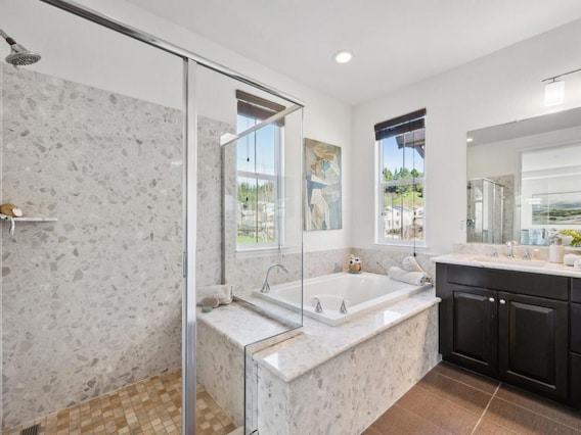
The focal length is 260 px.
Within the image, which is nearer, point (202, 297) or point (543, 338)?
point (202, 297)

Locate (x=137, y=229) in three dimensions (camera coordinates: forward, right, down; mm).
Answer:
(1859, -1128, 86)

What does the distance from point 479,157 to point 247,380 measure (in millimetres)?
2715

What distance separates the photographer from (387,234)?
10.4ft

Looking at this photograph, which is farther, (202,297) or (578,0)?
(578,0)

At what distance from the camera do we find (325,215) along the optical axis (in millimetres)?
3101

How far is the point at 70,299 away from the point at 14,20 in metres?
1.65

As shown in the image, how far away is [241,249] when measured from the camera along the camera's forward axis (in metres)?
1.74

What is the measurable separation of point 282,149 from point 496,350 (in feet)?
7.24

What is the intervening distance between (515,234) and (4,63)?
379cm

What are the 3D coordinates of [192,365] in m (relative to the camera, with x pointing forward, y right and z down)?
(1.29, -0.50, 0.74)

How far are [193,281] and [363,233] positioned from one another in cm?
248

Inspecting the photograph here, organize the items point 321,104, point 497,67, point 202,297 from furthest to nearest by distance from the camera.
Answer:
point 321,104, point 497,67, point 202,297

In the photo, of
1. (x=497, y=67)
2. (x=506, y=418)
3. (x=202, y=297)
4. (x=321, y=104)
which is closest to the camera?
(x=202, y=297)

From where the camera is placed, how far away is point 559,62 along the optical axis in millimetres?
2145

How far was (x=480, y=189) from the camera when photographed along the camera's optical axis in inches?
99.8

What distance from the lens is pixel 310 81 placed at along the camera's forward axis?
284 cm

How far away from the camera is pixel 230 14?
190cm

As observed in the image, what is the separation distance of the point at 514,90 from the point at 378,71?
115 cm

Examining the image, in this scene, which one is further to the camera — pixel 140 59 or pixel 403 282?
pixel 403 282

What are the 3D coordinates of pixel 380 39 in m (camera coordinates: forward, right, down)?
(2.20, 0.73, -1.48)

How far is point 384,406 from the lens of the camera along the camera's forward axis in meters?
1.73

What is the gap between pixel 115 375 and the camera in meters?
1.74
